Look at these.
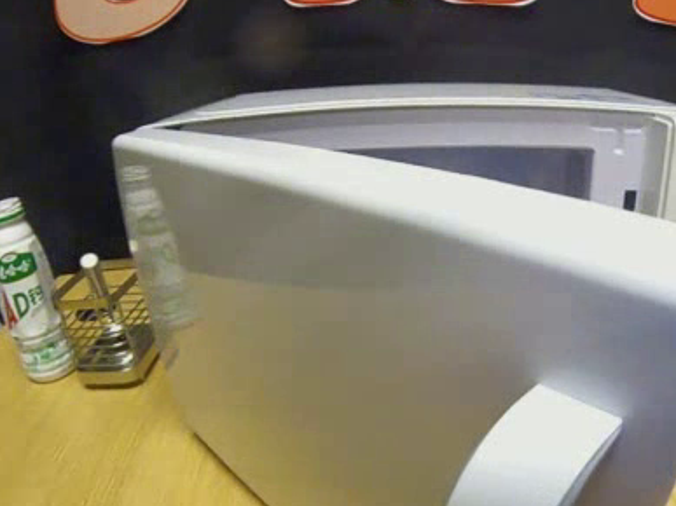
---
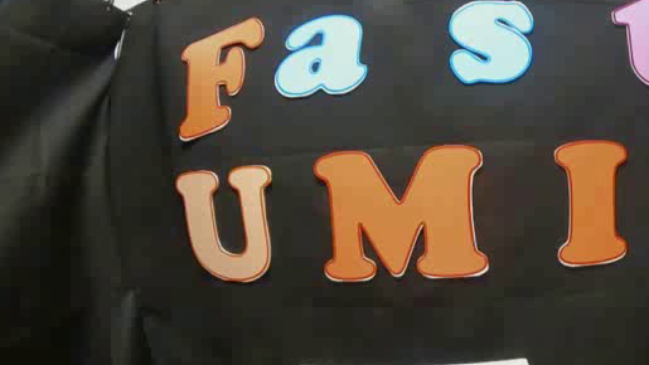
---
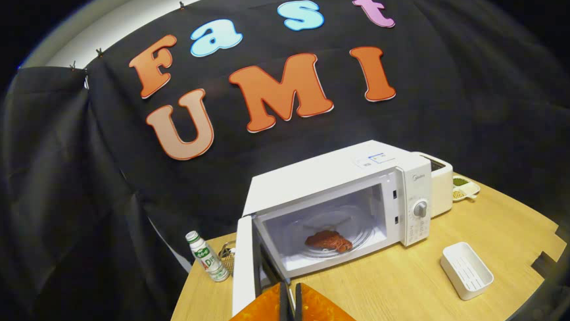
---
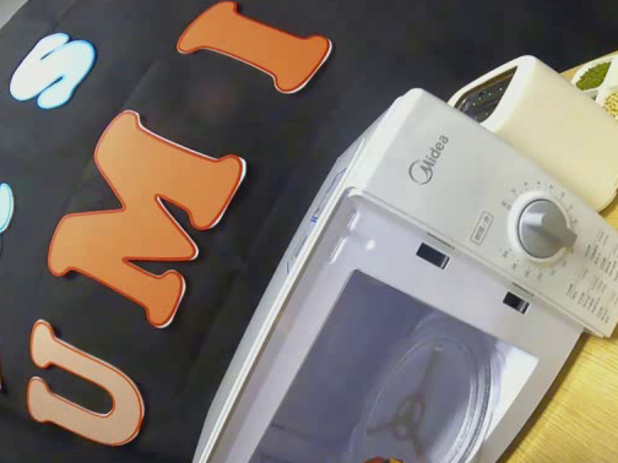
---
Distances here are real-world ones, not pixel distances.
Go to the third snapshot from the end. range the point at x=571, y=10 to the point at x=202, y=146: 92.8 centimeters
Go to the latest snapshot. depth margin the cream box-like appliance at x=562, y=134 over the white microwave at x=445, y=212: 7.8 centimeters
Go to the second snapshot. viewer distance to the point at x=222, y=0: 105.1 centimeters
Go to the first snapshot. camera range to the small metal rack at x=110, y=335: 50.0 centimeters
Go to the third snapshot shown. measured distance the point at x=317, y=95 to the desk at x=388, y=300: 78.3 centimeters
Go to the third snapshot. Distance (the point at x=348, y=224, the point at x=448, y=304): 36.3 centimeters
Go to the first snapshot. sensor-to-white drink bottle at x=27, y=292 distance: 47.3 centimeters
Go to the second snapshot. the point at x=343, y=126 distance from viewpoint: 87.0 centimeters
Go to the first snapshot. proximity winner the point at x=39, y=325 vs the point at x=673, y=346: the point at x=673, y=346
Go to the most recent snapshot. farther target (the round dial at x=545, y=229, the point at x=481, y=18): the point at x=481, y=18
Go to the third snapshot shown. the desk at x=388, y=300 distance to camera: 29.5 centimeters
